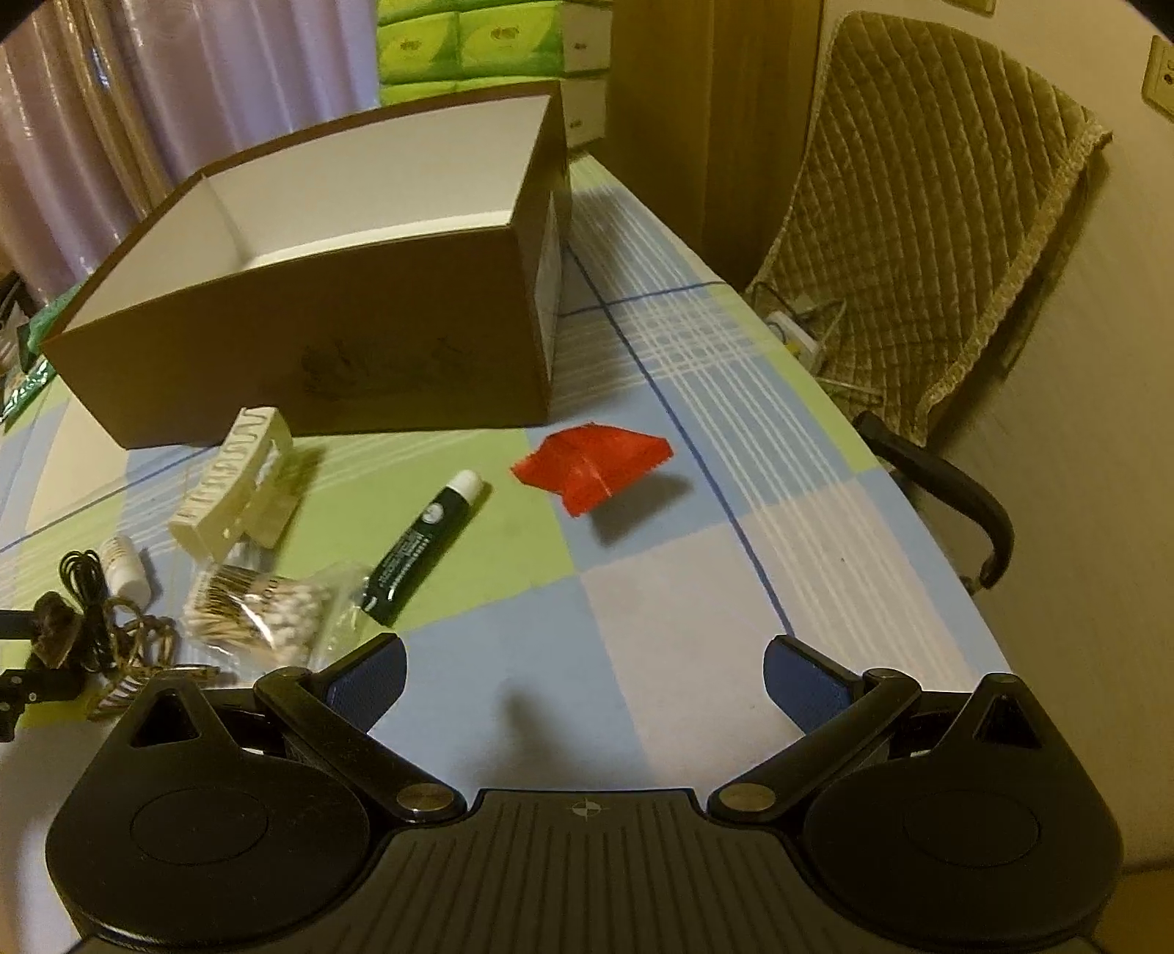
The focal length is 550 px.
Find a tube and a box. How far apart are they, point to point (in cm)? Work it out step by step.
Tube: at (425, 551), depth ~ 23.3 cm
Box: at (308, 352), depth ~ 23.2 cm
Offset in the image plane ~ 11.3 cm
Depth offset = 23.3 - 23.2 = 0.1 cm
Total distance = sqrt(offset in the image plane**2 + depth offset**2) = sqrt(11.3**2 + 0.1**2) = 11.3 cm
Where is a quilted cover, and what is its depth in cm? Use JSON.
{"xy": [938, 219], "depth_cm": 49.0}
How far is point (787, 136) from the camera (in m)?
0.71
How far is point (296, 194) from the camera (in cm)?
37.1
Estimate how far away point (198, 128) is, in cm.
86.7
